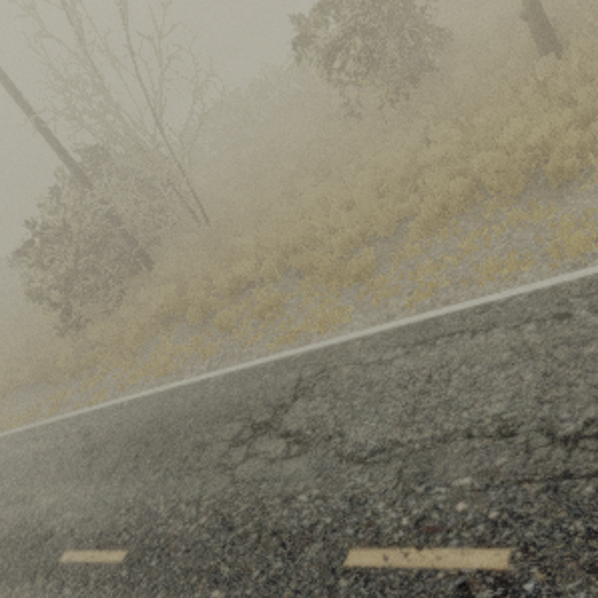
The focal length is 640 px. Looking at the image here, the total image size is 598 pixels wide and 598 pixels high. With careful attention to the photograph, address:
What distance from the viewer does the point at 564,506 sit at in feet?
15.0

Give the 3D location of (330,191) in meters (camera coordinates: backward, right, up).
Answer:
(-14.16, 0.66, 2.12)

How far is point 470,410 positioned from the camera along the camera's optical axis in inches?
240

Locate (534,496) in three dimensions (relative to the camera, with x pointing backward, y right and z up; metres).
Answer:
(-4.81, 1.85, -1.55)

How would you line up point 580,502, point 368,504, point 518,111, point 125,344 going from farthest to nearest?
point 125,344, point 518,111, point 368,504, point 580,502

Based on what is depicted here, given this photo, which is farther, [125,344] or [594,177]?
[125,344]

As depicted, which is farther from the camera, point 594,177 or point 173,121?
point 173,121

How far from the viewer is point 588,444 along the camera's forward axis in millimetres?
4936

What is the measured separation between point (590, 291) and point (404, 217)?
17.5 ft

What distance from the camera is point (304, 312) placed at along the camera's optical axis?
35.7 feet

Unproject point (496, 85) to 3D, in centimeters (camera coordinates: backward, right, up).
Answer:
(-1340, 383, 398)

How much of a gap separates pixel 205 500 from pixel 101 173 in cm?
1425

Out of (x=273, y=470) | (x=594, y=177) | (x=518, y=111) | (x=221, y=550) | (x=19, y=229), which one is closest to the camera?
(x=221, y=550)

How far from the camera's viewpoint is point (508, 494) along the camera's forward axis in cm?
497

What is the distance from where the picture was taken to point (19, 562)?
9.08m

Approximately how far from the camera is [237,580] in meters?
5.98

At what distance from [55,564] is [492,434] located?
20.7 feet

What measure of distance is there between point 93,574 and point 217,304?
22.1 feet

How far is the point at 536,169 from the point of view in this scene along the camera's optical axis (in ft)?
33.0

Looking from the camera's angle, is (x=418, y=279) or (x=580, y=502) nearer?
(x=580, y=502)

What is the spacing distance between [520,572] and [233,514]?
353cm

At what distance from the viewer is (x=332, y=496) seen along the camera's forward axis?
20.3 ft
